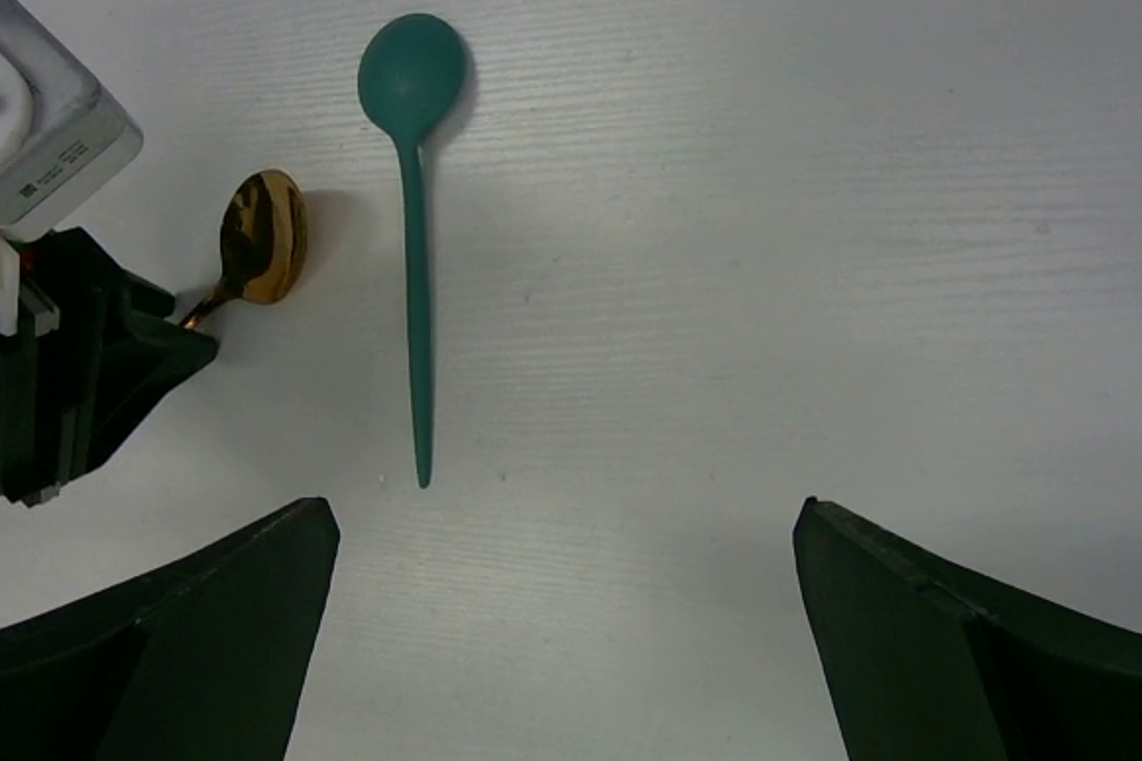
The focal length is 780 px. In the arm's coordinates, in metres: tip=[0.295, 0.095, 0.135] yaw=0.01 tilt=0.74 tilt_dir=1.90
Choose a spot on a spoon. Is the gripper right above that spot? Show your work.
Spoon: pixel (411, 77)
Where the gripper would land: (670, 408)
Error right in the picture ~ -0.091 m
Error up in the picture ~ 0.117 m
Picture right, in the arm's axes = (cos(yaw), sin(yaw)) = (cos(0.01), sin(0.01)) = (1.000, 0.010)
Picture up, in the arm's axes = (-sin(yaw), cos(yaw)) = (-0.010, 1.000)
Move = error right * picture right + error up * picture up = -0.091 * (1.000, 0.010) + 0.117 * (-0.010, 1.000) = (-0.092, 0.116) m
Target = tip + move = (0.295, 0.095) + (-0.092, 0.116) = (0.203, 0.211) m
Length of the move = sqrt((-0.092)**2 + 0.116**2) = 0.148 m
Lined up (within 0.02 m)? 0.148 >= 0.02, so no
